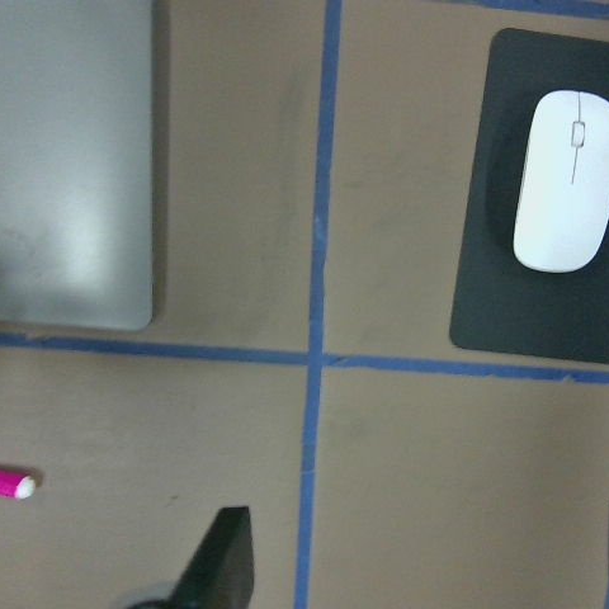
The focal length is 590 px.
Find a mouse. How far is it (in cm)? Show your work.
Location: (574, 142)
Edges: (553, 271), (583, 91)
Size in the image = sqrt((583 - 553)**2 + (271 - 91)**2) = 182 px
Real size ~ 11.2 cm
Distance from the camera = focal length * real size / size in the image = 590 * 11.2 / 182 = 36.3 cm
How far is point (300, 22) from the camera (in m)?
0.36
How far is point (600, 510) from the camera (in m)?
0.44
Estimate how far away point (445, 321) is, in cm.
40.3
